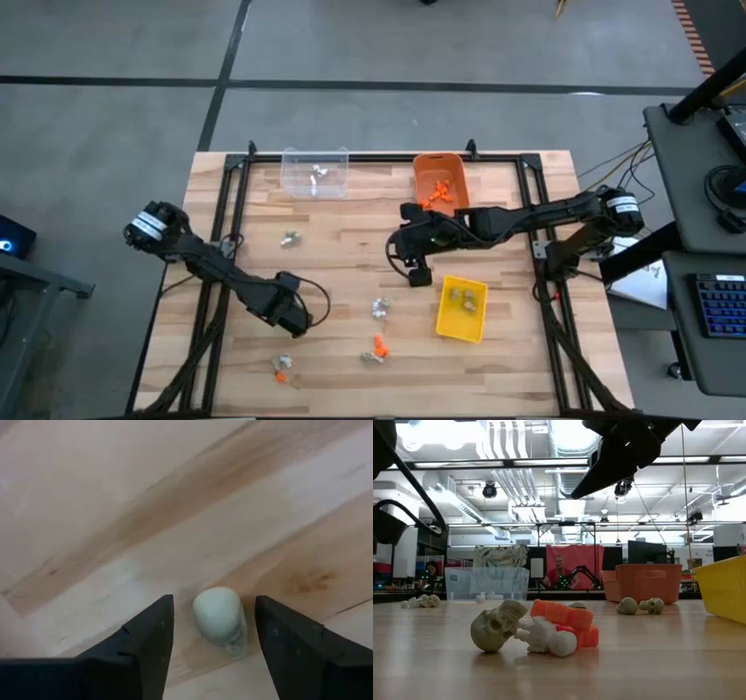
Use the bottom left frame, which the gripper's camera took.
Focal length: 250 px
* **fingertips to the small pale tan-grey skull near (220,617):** 0.8 cm
